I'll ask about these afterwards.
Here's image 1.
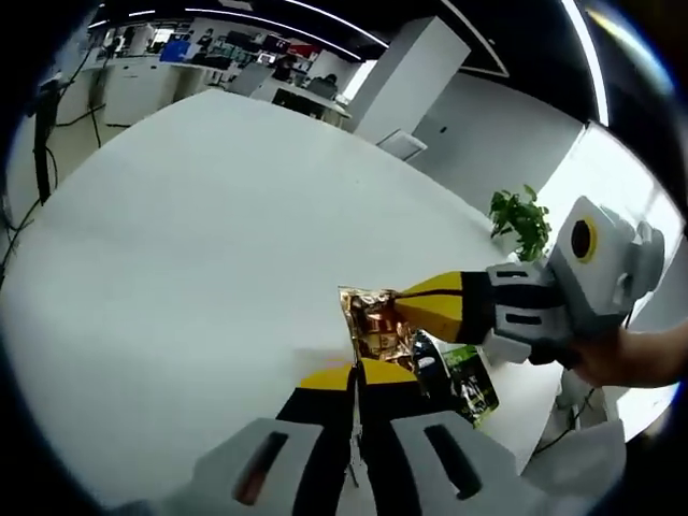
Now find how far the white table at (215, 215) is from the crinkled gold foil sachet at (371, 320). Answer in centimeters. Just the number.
17.8
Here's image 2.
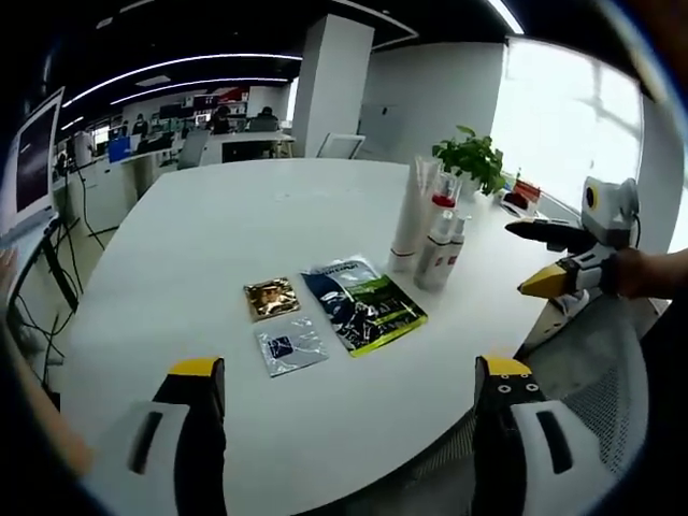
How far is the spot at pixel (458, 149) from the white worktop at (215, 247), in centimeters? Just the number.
102.5
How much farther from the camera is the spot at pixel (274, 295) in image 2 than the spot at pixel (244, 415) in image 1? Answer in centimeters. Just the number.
18.7
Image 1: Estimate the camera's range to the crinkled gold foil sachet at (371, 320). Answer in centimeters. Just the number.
14.4
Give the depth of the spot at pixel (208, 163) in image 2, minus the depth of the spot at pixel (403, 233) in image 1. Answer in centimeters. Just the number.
139.4
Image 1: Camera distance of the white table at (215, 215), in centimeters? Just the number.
19.7
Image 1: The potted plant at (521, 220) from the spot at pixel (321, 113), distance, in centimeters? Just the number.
286.5
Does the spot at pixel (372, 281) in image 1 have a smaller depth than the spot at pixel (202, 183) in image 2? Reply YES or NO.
YES
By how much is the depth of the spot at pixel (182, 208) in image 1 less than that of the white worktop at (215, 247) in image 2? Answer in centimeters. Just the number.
17.2
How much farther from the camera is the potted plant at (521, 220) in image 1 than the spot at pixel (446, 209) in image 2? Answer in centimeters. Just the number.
43.8
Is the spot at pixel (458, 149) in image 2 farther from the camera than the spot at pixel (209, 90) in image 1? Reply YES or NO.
YES
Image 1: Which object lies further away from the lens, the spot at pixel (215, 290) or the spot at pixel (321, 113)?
spot at pixel (321, 113)
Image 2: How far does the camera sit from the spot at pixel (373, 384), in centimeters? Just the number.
20.2
